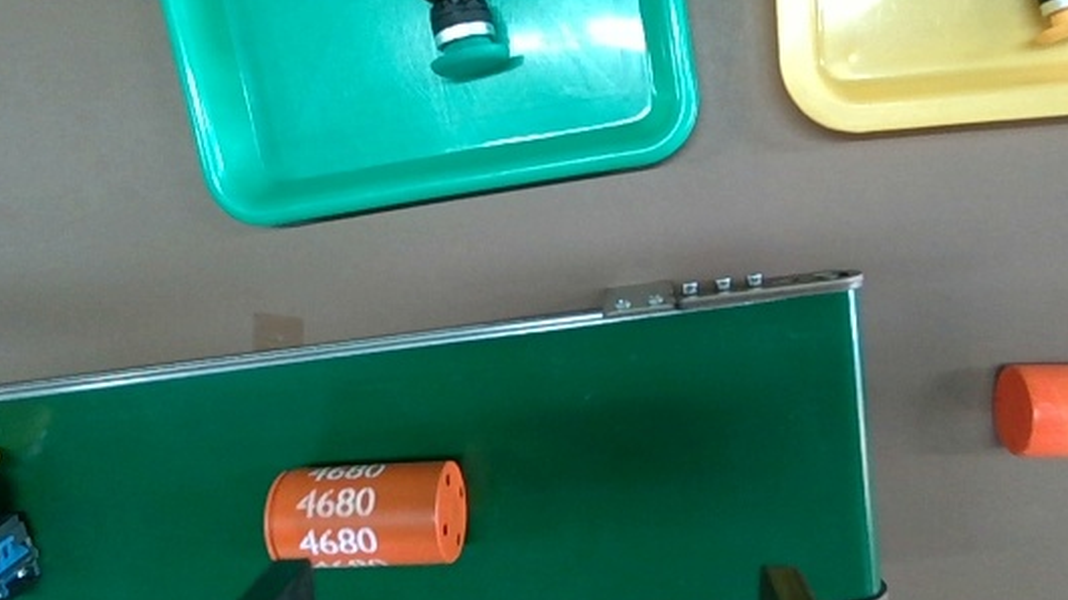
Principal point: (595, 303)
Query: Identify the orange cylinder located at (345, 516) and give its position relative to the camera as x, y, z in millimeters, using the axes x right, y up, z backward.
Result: (-113, -96, -351)
